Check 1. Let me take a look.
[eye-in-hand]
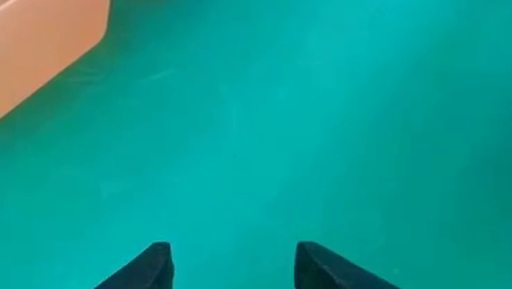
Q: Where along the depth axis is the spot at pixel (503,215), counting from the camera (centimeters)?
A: 26.1
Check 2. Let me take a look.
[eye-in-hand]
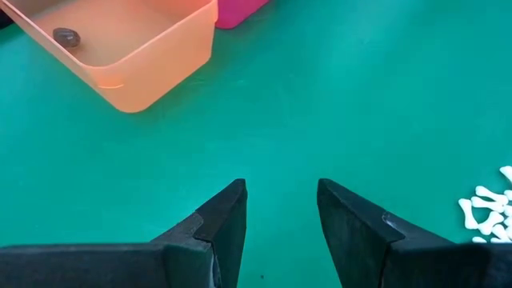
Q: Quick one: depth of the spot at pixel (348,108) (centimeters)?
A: 26.0
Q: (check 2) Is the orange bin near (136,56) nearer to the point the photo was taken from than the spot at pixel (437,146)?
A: Yes
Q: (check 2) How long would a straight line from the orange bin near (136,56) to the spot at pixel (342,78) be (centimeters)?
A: 20.2
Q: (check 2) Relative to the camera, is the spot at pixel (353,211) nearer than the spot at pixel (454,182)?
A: Yes
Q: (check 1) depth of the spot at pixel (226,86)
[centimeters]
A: 26.9
